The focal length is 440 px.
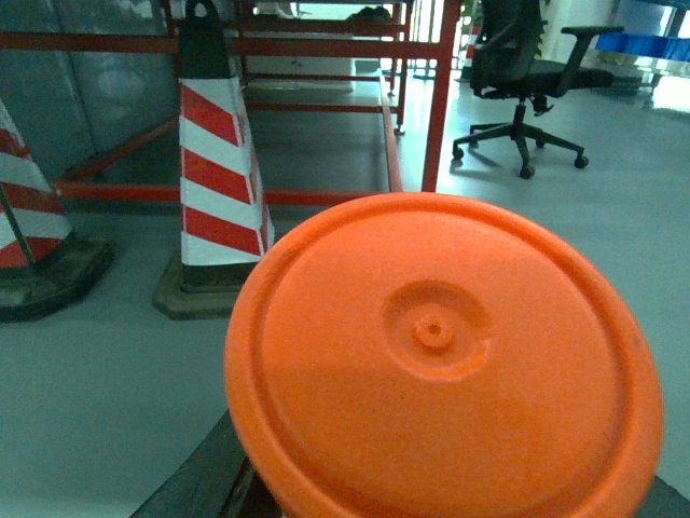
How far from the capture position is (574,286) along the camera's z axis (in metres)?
0.065

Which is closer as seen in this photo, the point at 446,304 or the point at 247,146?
the point at 446,304

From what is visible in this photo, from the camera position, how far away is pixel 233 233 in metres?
1.035

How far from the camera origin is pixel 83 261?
112.8 centimetres

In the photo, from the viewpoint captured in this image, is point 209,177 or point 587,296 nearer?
point 587,296

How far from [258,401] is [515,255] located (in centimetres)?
4.5

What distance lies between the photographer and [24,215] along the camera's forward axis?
39.92 inches

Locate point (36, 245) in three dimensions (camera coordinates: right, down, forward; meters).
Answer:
(-0.765, -0.057, 1.042)

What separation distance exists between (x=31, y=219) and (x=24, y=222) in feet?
0.081

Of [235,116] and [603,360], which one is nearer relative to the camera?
[603,360]

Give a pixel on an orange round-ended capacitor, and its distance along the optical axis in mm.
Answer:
(442, 368), 66 mm

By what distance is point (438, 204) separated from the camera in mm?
70

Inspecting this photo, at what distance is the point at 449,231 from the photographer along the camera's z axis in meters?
0.068

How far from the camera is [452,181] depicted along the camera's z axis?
1892 millimetres

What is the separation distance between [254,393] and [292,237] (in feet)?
0.080

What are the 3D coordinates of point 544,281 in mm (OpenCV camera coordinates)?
(29, 2, 65)

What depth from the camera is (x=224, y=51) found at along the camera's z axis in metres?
0.886
